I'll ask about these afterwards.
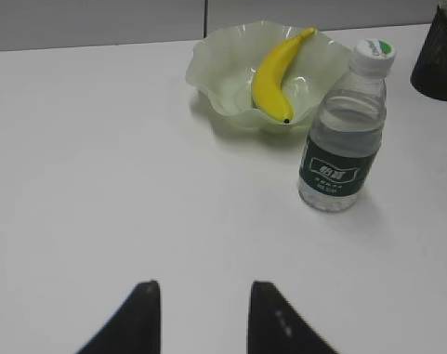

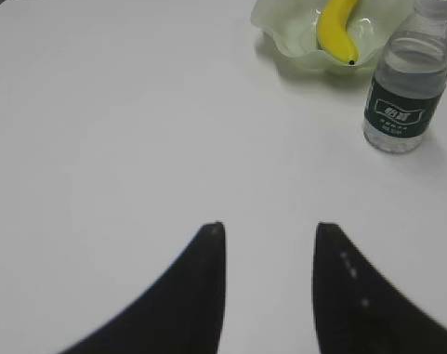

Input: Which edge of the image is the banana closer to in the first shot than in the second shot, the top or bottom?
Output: Bottom.
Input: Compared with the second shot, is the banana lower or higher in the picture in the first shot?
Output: Lower.
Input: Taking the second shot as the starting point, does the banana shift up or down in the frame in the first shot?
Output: Down.
